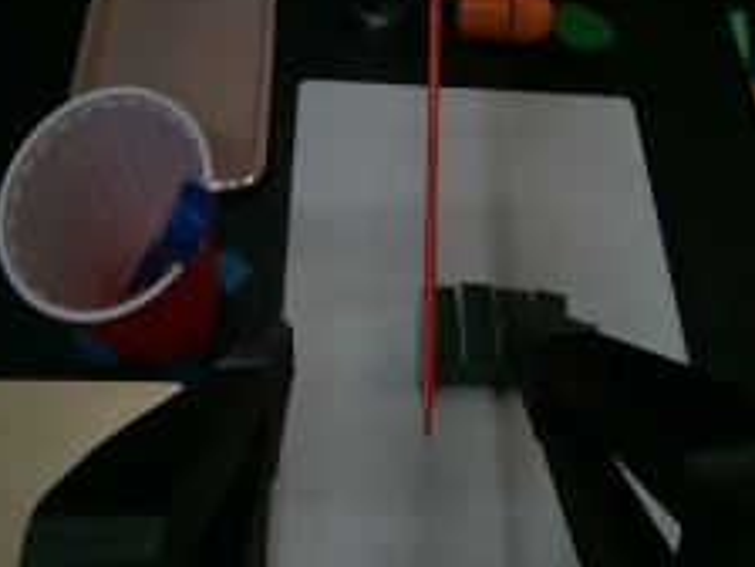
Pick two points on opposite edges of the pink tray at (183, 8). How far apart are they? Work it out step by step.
Real size ≈ 16.2 cm
Edges: (82, 44), (270, 57)
Apparent size = √((270 − 82)² + (57 − 44)²) = 188 px
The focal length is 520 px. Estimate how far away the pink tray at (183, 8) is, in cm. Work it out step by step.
Depth = focal length × real size ÷ apparent size = 520 × 16.2 ÷ 188 = 44.8 cm
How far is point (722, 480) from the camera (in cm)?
7.2
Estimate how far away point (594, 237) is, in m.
0.427
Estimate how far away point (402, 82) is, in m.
0.473
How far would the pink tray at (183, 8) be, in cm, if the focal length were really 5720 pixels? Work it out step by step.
Depth = focal length × real size ÷ apparent size = 5720 × 16.2 ÷ 188 = 492.9 cm
